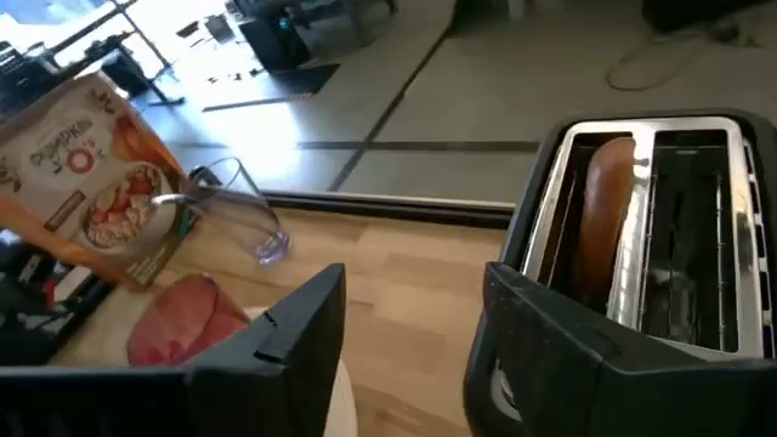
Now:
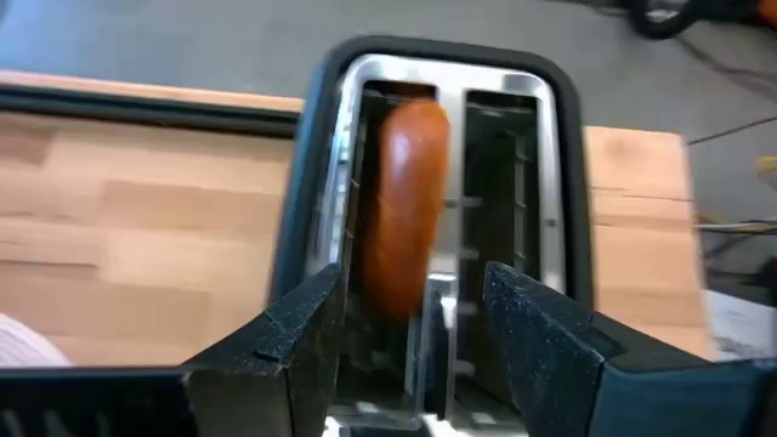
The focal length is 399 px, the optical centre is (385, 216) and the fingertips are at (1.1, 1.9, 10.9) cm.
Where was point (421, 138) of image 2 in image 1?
[612, 160]
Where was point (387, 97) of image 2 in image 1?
[593, 145]
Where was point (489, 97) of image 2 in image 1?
[684, 139]
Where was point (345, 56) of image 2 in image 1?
[562, 126]
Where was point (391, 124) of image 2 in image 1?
[591, 160]
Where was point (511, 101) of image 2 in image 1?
[704, 140]
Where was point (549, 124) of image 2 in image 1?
[737, 147]
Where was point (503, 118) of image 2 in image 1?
[698, 154]
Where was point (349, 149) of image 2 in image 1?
[559, 191]
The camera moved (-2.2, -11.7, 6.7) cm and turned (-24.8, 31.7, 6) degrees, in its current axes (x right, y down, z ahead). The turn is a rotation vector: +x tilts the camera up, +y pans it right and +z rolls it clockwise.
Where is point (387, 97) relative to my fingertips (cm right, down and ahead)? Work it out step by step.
Match in image 1: (593, 145)
Lens distortion: small
Without the rotation = (593, 145) rotated by (24.8, -31.7, -6) degrees = (349, -56)
Disparity in y = -56 − 97 = -153 px
Pixels from centre = -56 − 216 = -272 px
Depth = (focal length × move down − pixels from centre × move ahead) / disparity = (399 × (-11.7) − (-272) × 6.7) / (-153) = (-4668.3 − (-1822.4)) / (-153) = -2845.9 / (-153) = 18.6 cm
Right of the camera = (x − centre x) × depth / focal length = (387 − 385) × 18.6 / 399 = 0.1 cm
Down from the camera = (y − centre y) × depth / focal length = (97 − 216) × 18.6 / 399 = -5.5 cm
Offset = (right, down, depth) − fingertips = (0.1, -5.5, 18.6) − (1.1, 1.9, 10.9) = (-1.0, -7.4, 7.7) cm
Would the fingertips close on that exact spot? no
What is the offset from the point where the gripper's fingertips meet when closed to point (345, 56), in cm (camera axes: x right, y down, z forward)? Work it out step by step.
Match in image 1: (562, 126)
Lens distortion: small
Without the rotation = (562, 126) rotated by (24.8, -31.7, -6) degrees = (318, -85)
Disparity in y = -85 − 56 = -141 px
Pixels from centre = -85 − 216 = -301 px
Depth = (focal length × move down − pixels from centre × move ahead) / disparity = (399 × (-11.7) − (-301) × 6.7) / (-141) = (-4668.3 − (-2016.7)) / (-141) = -2651.6 / (-141) = 18.8 cm
Right of the camera = (x − centre x) × depth / focal length = (345 − 385) × 18.8 / 399 = -1.9 cm
Down from the camera = (y − centre y) × depth / focal length = (56 − 216) × 18.8 / 399 = -7.5 cm
Offset = (right, down, depth) − fingertips = (-1.9, -7.5, 18.8) − (1.1, 1.9, 10.9) = (-3.0, -9.4, 7.9) cm
Would the fingertips close on that exact spot? no
